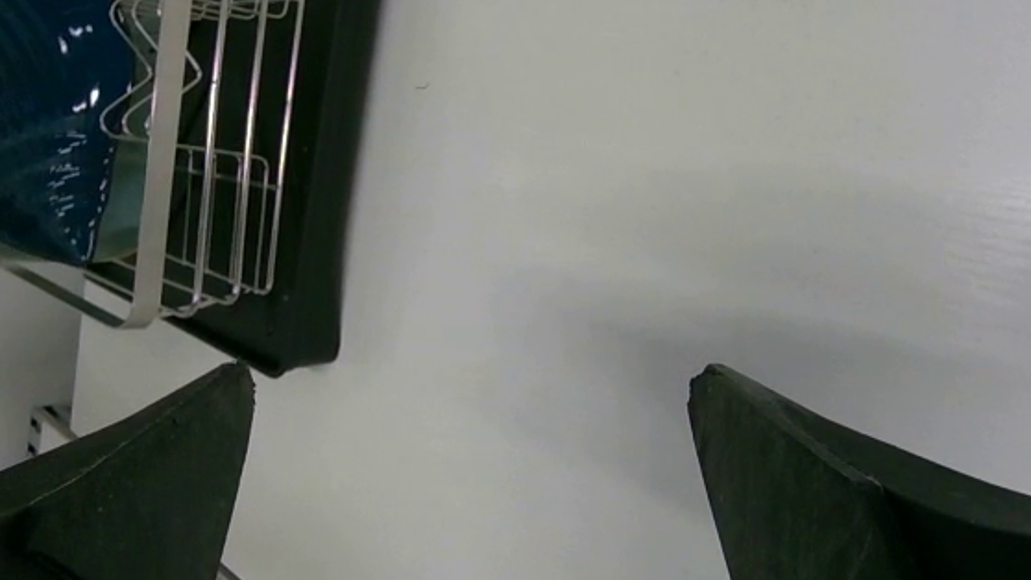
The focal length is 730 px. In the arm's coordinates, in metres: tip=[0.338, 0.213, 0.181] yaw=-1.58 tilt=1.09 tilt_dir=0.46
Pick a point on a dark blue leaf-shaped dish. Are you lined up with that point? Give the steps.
Dark blue leaf-shaped dish: pixel (4, 60)
Where the gripper would land if lowered vertically: (780, 345)
Error right in the image ≈ -0.343 m
Error up in the image ≈ 0.152 m
Image right, in the arm's axes = (cos(yaw), sin(yaw)) = (cos(-1.58), sin(-1.58)) = (-0.009, -1.000)
Image up, in the arm's axes = (-sin(yaw), cos(yaw)) = (1.000, -0.009)
Move = error right * image right + error up * image up = -0.343 * (-0.009, -1.000) + 0.152 * (1.000, -0.009) = (0.155, 0.342) m
Goal = tip + move = (0.338, 0.213) + (0.155, 0.342) = (0.493, 0.555) m
Distance to move = sqrt(0.155^2 + 0.342^2) = 0.375 m
Lined up (within 0.02 m)? 0.375 >= 0.02, so no
